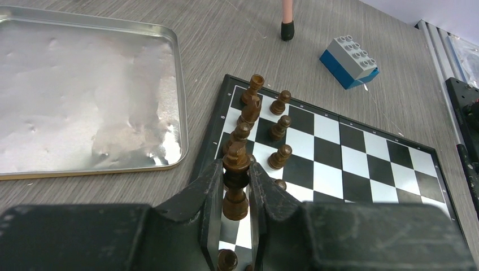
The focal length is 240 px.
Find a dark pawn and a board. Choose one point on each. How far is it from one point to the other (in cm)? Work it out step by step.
Dark pawn: pixel (278, 105), depth ≈ 25.5 cm
Board: pixel (353, 164), depth ≈ 25.5 cm
Difference in the image plane ≈ 9.9 cm
Depth difference = 25.5 - 25.5 = 0.0 cm
Total distance = sqrt(difference in the image plane^2 + depth difference^2) = sqrt(9.9^2 + 0.0^2) = 9.9 cm
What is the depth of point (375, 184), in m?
0.25
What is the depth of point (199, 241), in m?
0.06
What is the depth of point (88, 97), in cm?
22.6
